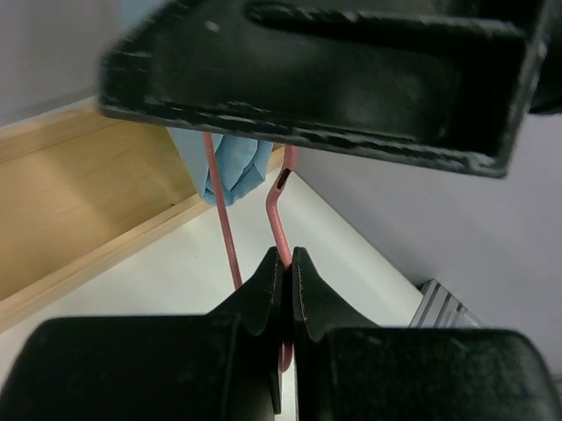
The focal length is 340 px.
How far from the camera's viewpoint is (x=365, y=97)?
0.215 feet

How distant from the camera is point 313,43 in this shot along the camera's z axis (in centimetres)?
6.6

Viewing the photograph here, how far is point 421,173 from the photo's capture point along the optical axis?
1.942ft

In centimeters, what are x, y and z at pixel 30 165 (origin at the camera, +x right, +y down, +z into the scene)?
(-37.9, -6.8, 50.4)

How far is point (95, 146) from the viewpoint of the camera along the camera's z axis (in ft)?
1.829

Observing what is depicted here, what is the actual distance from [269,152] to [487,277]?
0.493m

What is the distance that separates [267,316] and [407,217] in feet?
2.055

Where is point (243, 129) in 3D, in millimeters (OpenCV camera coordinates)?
(-8, -16, 68)

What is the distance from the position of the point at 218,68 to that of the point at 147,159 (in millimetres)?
567

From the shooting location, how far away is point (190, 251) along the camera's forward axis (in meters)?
0.539

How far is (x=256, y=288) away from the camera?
96 millimetres

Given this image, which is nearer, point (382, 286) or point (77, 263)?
point (77, 263)

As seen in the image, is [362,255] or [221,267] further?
[362,255]

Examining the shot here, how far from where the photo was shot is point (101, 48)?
58.7cm

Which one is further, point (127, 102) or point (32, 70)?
point (32, 70)

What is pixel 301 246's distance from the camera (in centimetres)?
62.5

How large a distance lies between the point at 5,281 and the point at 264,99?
1.667 ft
